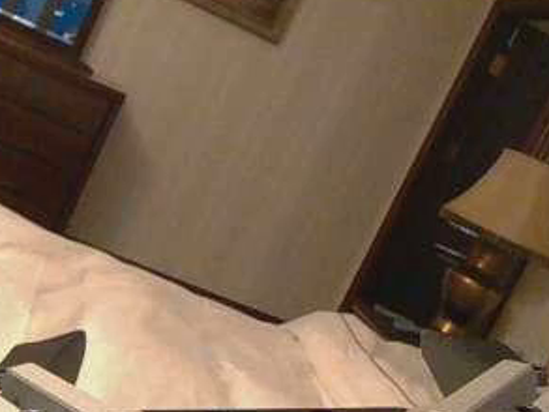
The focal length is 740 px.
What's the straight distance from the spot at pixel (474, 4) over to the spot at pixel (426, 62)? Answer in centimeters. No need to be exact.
Around 38 centimeters.
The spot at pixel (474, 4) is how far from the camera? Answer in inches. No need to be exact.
Around 148 inches.
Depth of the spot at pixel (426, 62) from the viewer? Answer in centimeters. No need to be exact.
Around 377 centimeters.
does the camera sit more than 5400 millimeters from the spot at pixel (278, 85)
No.
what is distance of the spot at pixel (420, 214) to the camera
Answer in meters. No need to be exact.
Around 3.70 meters.
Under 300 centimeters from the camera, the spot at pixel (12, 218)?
Yes.
